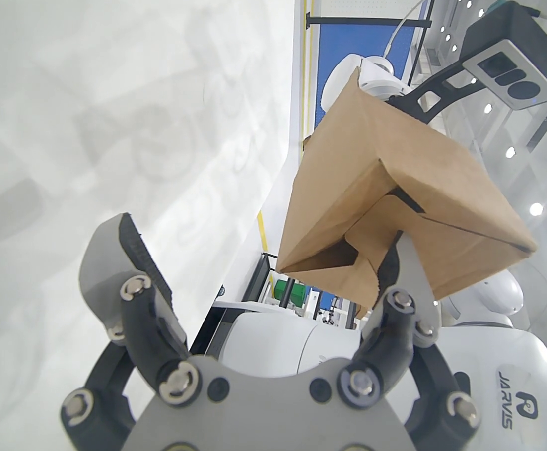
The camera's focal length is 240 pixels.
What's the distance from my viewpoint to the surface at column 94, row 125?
roughly 147 mm
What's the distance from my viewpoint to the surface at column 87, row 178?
roughly 152 mm
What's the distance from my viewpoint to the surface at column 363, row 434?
roughly 48 mm
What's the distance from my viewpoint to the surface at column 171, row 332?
roughly 77 mm
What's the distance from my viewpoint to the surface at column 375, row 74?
roughly 256 mm
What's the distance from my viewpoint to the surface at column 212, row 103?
roughly 265 mm
